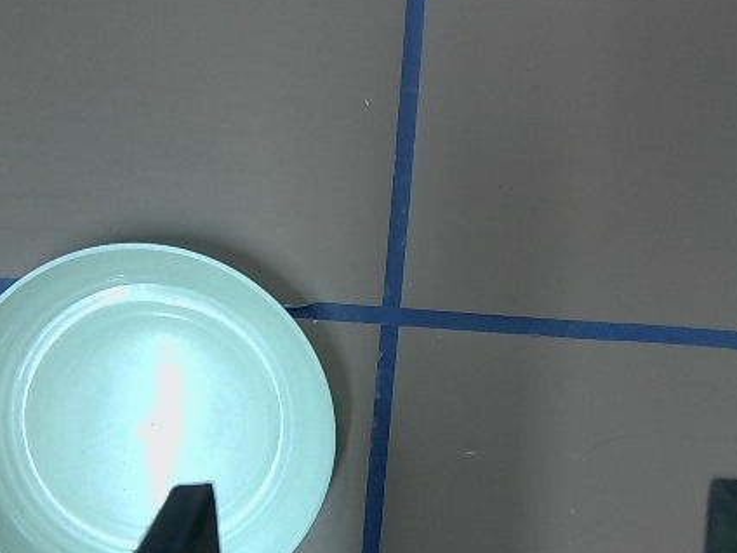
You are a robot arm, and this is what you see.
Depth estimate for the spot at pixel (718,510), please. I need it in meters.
It's about 0.137m away.
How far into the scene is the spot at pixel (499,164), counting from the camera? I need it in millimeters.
Maybe 435mm.
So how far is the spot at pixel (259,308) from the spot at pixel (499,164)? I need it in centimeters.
My estimate is 14.8cm.
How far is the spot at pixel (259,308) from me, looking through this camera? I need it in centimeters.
42.1cm, roughly.
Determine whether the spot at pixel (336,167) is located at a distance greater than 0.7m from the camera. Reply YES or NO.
NO
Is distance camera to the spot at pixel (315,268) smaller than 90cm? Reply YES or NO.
YES
